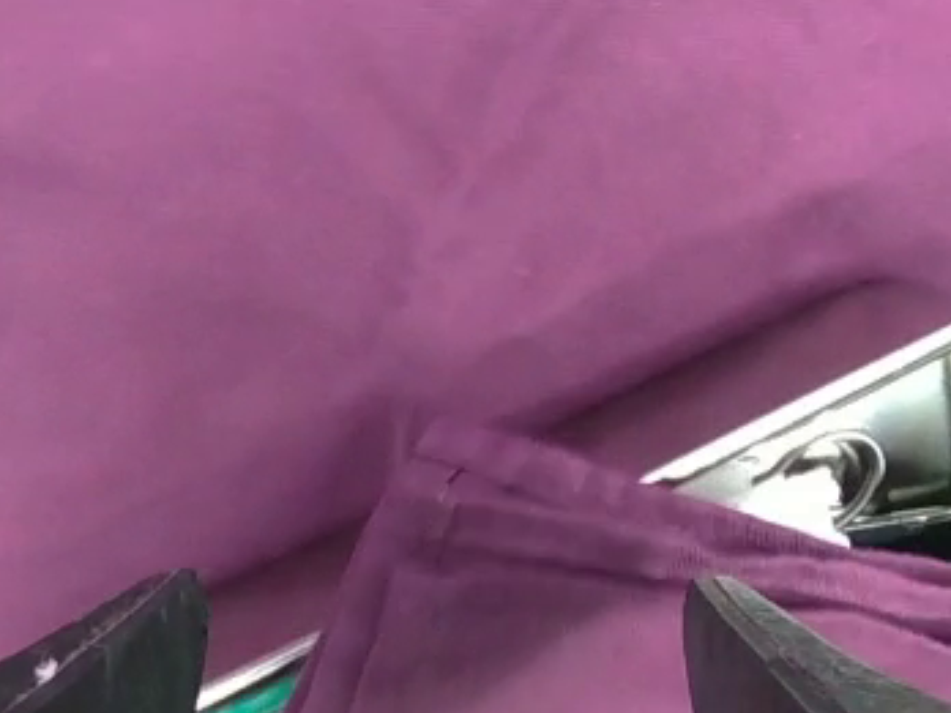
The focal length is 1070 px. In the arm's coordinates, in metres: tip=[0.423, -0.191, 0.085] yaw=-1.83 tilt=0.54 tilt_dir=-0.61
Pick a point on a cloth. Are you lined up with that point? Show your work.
Cloth: pixel (72, 157)
Going straight down, the gripper lands at: (385, 437)
Gap right in the picture ≈ -0.050 m
Gap up in the picture ≈ 0.055 m
Picture right, in the arm's axes = (cos(yaw), sin(yaw)) = (cos(-1.83), sin(-1.83)) = (-0.256, -0.967)
Picture up, in the arm's axes = (-sin(yaw), cos(yaw)) = (0.967, -0.256)
Move = gap right × picture right + gap up × picture up = -0.050 × (-0.256, -0.967) + 0.055 × (0.967, -0.256) = (0.066, 0.034) m
Goal = tip + move = (0.423, -0.191) + (0.066, 0.034) = (0.489, -0.157) m
Length of the move = √(0.066² + 0.034²) = 0.074 m
Lined up (within 0.02 m)? 0.074 ≥ 0.02, so no
